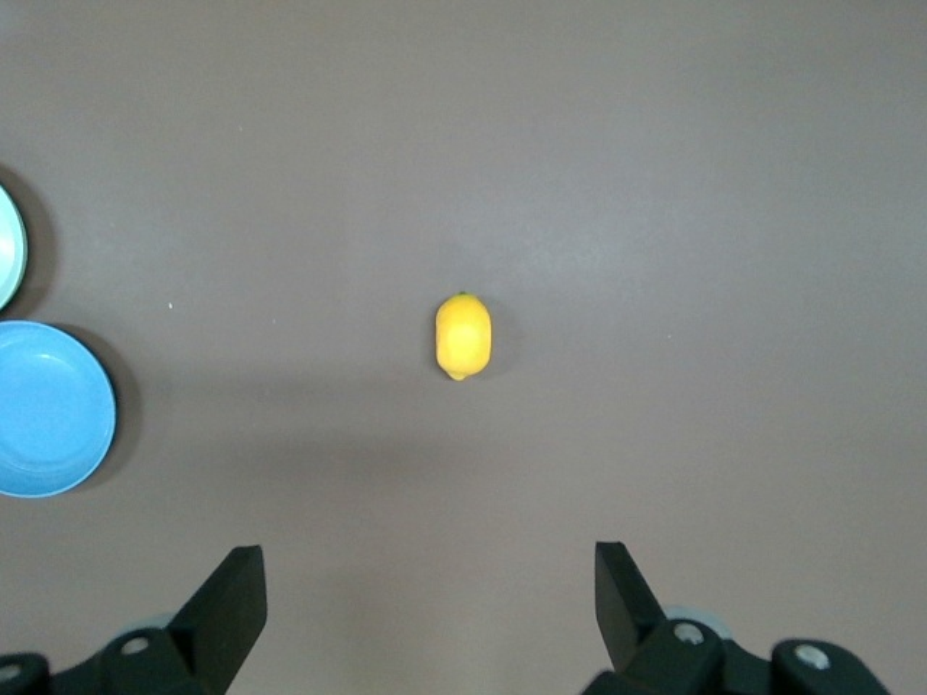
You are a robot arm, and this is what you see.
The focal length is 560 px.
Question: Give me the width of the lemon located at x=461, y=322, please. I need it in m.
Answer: 0.054 metres

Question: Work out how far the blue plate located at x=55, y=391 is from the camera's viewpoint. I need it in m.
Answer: 0.630 metres

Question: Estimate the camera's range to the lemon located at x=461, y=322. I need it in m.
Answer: 0.561 metres

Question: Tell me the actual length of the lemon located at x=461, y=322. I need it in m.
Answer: 0.088 metres

